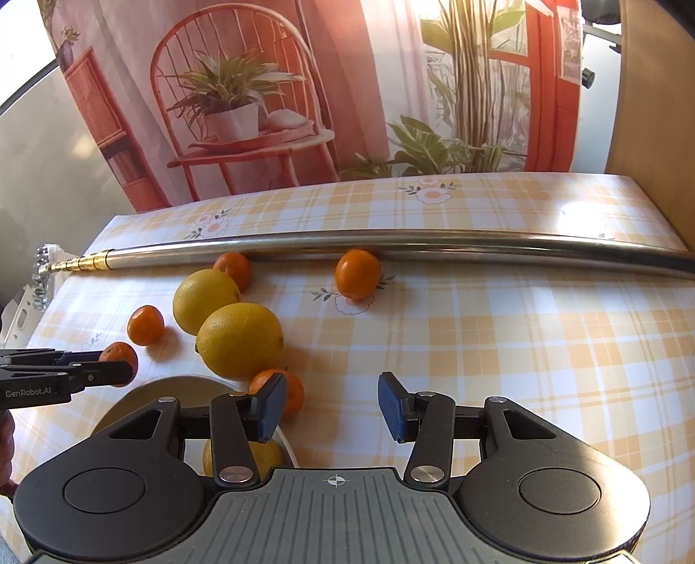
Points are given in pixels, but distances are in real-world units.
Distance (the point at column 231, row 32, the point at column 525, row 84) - 21.9 inches.
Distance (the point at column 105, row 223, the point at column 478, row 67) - 53.2 inches.
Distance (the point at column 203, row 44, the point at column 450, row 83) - 19.5 inches.
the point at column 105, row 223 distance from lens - 41.8 inches.
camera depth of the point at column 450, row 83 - 17.8 inches.
